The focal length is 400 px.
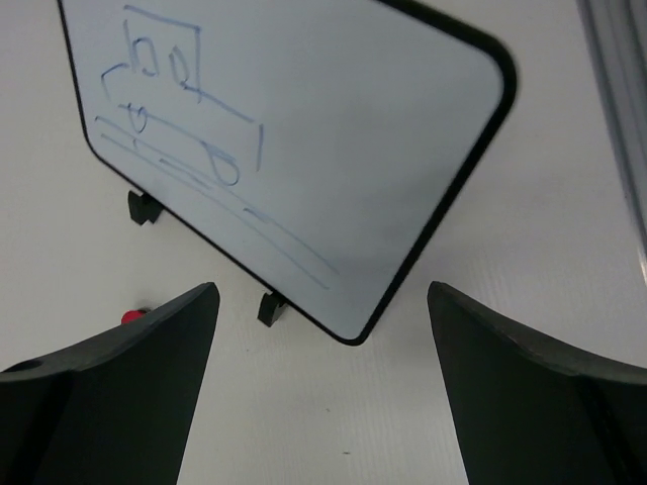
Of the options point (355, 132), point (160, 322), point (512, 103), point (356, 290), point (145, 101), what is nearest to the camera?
point (160, 322)

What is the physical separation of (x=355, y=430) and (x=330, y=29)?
26.9cm

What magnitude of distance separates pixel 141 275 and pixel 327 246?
0.207 meters

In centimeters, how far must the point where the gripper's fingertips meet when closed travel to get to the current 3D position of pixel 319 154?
9.0

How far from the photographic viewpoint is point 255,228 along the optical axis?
0.274m

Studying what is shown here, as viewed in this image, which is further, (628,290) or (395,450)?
(395,450)

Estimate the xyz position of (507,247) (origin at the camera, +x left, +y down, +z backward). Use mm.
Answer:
(-130, -1, -279)

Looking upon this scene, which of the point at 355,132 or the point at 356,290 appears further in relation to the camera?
the point at 356,290

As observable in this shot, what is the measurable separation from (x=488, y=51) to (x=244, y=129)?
0.457 feet

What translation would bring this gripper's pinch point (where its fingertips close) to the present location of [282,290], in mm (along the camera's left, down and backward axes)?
(30, 14, -143)

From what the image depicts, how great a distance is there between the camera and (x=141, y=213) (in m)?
0.332

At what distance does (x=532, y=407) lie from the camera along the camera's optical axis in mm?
76

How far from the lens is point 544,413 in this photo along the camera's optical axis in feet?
0.236

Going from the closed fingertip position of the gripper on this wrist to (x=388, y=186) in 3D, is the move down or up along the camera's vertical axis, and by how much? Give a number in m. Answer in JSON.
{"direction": "up", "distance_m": 0.048}

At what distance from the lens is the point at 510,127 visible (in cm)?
28.4

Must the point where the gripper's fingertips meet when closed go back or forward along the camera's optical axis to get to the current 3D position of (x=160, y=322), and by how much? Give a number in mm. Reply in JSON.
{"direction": "back", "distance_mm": 47}

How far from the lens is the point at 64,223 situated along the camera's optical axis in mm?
387

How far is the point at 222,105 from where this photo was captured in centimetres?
23.1

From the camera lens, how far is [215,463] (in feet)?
1.077

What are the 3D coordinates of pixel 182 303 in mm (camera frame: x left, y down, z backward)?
(43, 17, -120)

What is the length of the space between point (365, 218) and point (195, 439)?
0.253 meters

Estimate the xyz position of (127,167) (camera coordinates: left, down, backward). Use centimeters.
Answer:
(16.5, -6.8, -32.9)

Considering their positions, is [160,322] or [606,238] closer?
[160,322]

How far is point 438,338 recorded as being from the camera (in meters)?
0.141

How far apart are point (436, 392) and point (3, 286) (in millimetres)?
434

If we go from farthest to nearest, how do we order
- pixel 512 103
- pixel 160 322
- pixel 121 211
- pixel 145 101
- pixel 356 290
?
pixel 121 211, pixel 145 101, pixel 356 290, pixel 512 103, pixel 160 322

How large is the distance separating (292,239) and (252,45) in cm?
11.5
